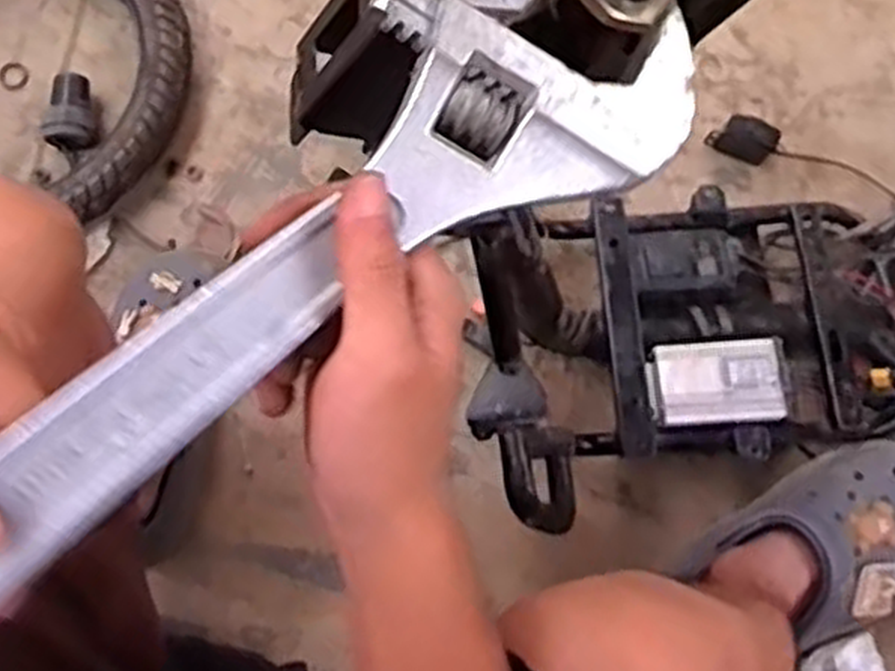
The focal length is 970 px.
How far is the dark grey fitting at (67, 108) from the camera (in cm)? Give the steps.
Edge pixels: (71, 71), (71, 155)
Actual size ≈ 8.4 cm
Apparent size = 155 − 71 = 84 px
Distance from the camera = focal length × actual size ÷ apparent size = 970 × 8.4 ÷ 84 = 97.0 cm
